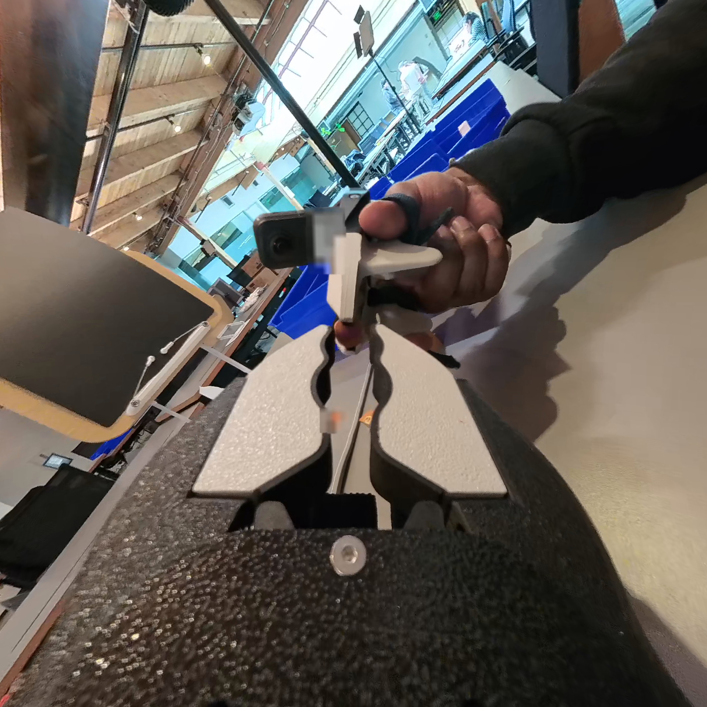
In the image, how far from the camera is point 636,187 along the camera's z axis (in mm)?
237

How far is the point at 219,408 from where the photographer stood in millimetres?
82

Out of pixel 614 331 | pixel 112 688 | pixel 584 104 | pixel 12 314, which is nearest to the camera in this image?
pixel 112 688

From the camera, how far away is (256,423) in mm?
78

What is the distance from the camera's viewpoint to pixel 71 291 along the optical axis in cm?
52.8

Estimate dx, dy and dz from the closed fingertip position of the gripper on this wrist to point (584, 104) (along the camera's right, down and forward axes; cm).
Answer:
(17.4, -17.5, 7.9)

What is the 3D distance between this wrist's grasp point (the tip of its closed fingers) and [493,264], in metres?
0.128

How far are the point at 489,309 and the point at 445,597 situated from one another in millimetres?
282

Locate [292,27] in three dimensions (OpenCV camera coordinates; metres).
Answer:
(-0.903, -4.805, 4.367)

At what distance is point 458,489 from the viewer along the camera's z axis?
63 mm

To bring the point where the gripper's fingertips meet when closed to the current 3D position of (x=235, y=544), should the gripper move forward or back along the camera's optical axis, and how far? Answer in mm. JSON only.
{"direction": "back", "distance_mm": 93}

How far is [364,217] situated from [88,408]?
0.548 m

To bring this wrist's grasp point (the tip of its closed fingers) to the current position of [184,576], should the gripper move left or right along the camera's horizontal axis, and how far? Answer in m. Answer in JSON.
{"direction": "left", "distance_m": 0.026}

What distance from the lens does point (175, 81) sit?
436.5cm

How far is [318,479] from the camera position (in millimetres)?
72

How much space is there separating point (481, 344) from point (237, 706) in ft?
0.868

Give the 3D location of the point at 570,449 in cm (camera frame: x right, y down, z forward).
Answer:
(12.0, 5.3, 16.5)

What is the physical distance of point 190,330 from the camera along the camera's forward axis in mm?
589

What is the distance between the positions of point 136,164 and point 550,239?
6.469m

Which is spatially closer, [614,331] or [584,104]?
[614,331]

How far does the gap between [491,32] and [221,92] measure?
4.048m

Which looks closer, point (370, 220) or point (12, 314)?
point (370, 220)

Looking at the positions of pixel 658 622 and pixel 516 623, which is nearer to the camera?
pixel 516 623

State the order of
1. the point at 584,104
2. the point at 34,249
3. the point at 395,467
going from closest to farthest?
the point at 395,467 → the point at 584,104 → the point at 34,249

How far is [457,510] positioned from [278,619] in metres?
0.037

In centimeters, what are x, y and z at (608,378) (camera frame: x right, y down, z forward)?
(15.0, 1.5, 17.5)

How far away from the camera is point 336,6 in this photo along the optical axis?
4.716 metres
